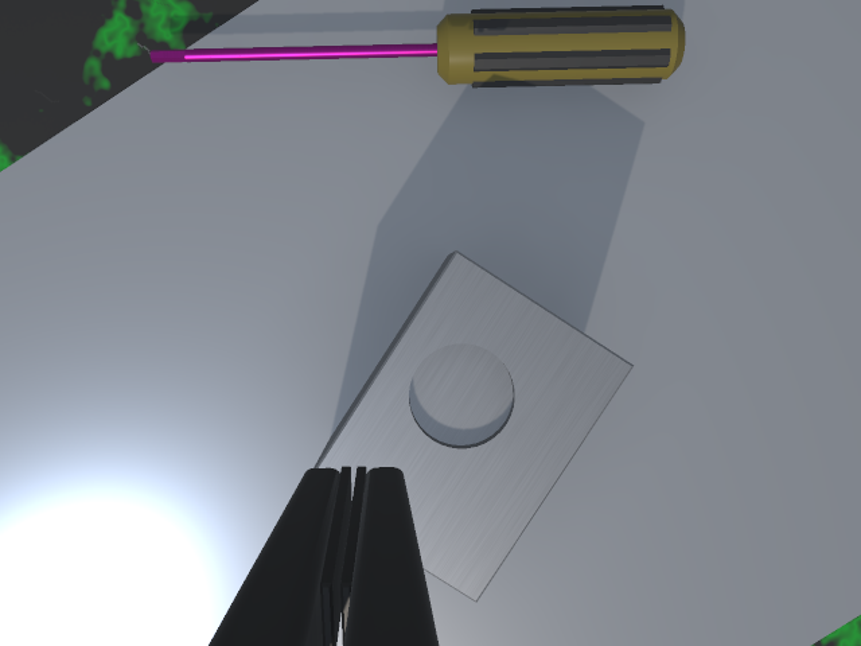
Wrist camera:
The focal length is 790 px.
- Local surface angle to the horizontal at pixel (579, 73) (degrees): 69 degrees
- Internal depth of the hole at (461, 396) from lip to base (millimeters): 4 millimeters
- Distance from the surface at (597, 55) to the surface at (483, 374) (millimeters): 99 millimeters
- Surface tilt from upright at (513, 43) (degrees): 82 degrees
